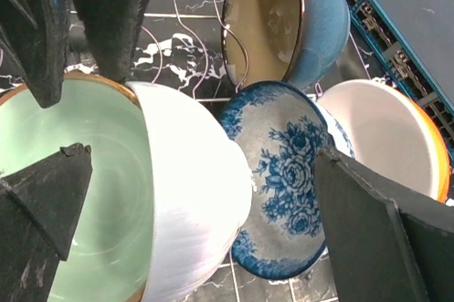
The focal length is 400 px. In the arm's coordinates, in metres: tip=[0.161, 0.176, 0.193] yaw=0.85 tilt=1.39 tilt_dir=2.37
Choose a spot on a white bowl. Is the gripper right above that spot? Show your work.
White bowl: at (202, 175)
Where the gripper would land: (185, 173)
Error right in the image: about 0.009 m
Error up in the image: about 0.001 m
Image right, in the arm's axes = (cos(yaw), sin(yaw)) = (cos(0.85), sin(0.85)) = (0.660, 0.751)
Image up, in the arm's axes = (-sin(yaw), cos(yaw)) = (-0.751, 0.660)
Move = error right * image right + error up * image up = 0.009 * (0.660, 0.751) + 0.001 * (-0.751, 0.660) = (0.005, 0.007) m
Goal = tip + move = (0.161, 0.176) + (0.005, 0.007) = (0.166, 0.183) m
Length of the move = sqrt(0.005^2 + 0.007^2) = 0.009 m
Lined up (within 0.02 m)? 0.009 < 0.02, so yes
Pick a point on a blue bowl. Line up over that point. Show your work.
Blue bowl: at (286, 9)
Where the gripper would land: (185, 173)
Error right in the image: about 0.093 m
Error up in the image: about 0.170 m
Image right, in the arm's axes = (cos(yaw), sin(yaw)) = (cos(0.85), sin(0.85)) = (0.660, 0.751)
Image up, in the arm's axes = (-sin(yaw), cos(yaw)) = (-0.751, 0.660)
Move = error right * image right + error up * image up = 0.093 * (0.660, 0.751) + 0.170 * (-0.751, 0.660) = (-0.066, 0.182) m
Goal = tip + move = (0.161, 0.176) + (-0.066, 0.182) = (0.095, 0.358) m
Length of the move = sqrt((-0.066)^2 + 0.182^2) = 0.194 m
Lined up before the move (within 0.02 m)? 0.194 >= 0.02, so no
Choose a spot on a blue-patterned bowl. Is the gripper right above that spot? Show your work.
Blue-patterned bowl: at (275, 121)
Where the gripper would land: (185, 173)
Error right in the image: about 0.079 m
Error up in the image: about 0.069 m
Image right, in the arm's axes = (cos(yaw), sin(yaw)) = (cos(0.85), sin(0.85)) = (0.660, 0.751)
Image up, in the arm's axes = (-sin(yaw), cos(yaw)) = (-0.751, 0.660)
Move = error right * image right + error up * image up = 0.079 * (0.660, 0.751) + 0.069 * (-0.751, 0.660) = (0.000, 0.105) m
Goal = tip + move = (0.161, 0.176) + (0.000, 0.105) = (0.161, 0.281) m
Length of the move = sqrt(0.000^2 + 0.105^2) = 0.105 m
Lined up (within 0.02 m)? 0.105 >= 0.02, so no
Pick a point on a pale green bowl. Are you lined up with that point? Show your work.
Pale green bowl: at (19, 132)
Where the gripper would land: (185, 173)
Error right in the image: about -0.079 m
Error up in the image: about 0.031 m
Image right, in the arm's axes = (cos(yaw), sin(yaw)) = (cos(0.85), sin(0.85)) = (0.660, 0.751)
Image up, in the arm's axes = (-sin(yaw), cos(yaw)) = (-0.751, 0.660)
Move = error right * image right + error up * image up = -0.079 * (0.660, 0.751) + 0.031 * (-0.751, 0.660) = (-0.075, -0.039) m
Goal = tip + move = (0.161, 0.176) + (-0.075, -0.039) = (0.086, 0.137) m
Length of the move = sqrt((-0.075)^2 + (-0.039)^2) = 0.085 m
Lined up (within 0.02 m)? 0.085 >= 0.02, so no
